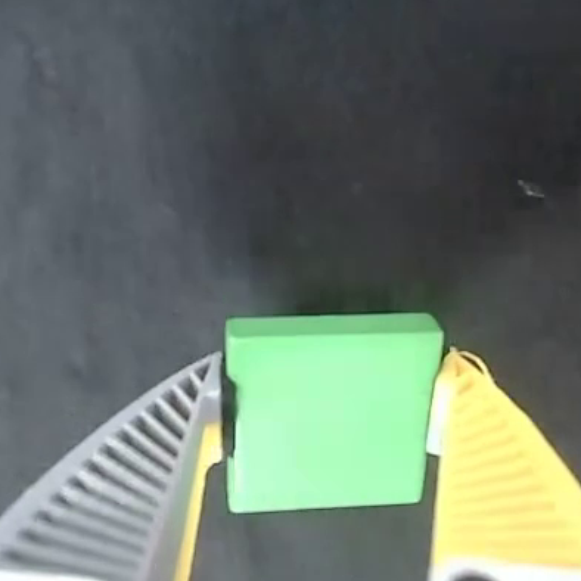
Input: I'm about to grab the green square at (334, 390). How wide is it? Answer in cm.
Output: Probably around 3.5 cm.
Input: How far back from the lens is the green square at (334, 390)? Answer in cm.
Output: I'd say 11.8 cm.
